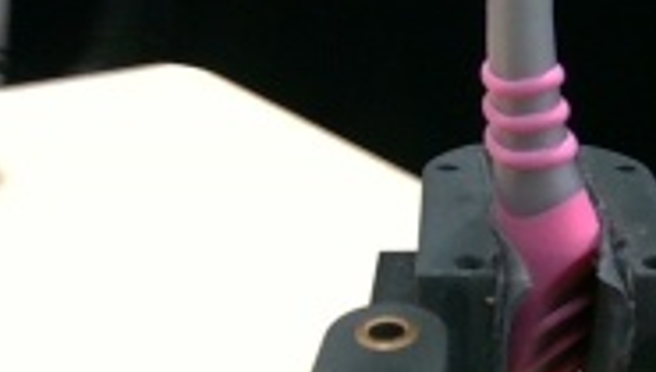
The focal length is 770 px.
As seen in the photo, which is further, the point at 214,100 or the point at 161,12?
the point at 161,12

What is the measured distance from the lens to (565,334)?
0.282 feet

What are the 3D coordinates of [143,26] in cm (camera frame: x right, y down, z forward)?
(-32.6, -29.1, 147.0)

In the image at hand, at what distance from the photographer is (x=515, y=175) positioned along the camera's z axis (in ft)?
0.272

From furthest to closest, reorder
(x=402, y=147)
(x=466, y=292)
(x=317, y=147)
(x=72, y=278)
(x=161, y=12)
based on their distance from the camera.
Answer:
(x=161, y=12) > (x=402, y=147) > (x=317, y=147) > (x=72, y=278) > (x=466, y=292)

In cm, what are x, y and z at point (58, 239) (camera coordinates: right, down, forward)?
(-13.4, 2.7, 42.4)

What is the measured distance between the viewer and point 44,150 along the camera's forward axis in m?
0.499

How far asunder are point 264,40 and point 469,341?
1.326 m

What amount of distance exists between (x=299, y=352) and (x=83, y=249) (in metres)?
0.125

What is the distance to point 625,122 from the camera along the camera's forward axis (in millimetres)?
1001

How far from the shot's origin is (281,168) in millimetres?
540

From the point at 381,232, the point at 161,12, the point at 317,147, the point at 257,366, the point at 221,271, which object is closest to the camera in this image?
the point at 257,366

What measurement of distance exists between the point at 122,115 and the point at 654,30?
0.703m

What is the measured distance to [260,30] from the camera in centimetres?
137.2

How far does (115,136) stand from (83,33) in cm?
108.2

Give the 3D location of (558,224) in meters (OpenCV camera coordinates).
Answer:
(0.026, 0.004, 0.083)

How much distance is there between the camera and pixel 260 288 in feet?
1.366

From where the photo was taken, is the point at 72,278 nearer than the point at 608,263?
No

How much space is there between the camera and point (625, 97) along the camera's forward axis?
3.259 feet

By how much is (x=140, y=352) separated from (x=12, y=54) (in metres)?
1.312

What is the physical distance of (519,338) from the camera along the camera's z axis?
0.086 meters

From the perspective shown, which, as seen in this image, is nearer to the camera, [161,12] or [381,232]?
[381,232]

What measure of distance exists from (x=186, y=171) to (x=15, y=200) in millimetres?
101
